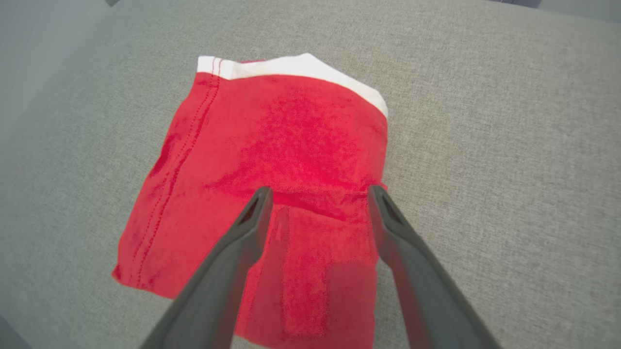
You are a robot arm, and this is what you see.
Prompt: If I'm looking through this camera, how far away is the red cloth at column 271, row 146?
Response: about 14.3 centimeters

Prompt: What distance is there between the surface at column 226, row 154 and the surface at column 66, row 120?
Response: about 26.5 centimeters

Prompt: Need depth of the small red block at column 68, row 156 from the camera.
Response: small red block not found

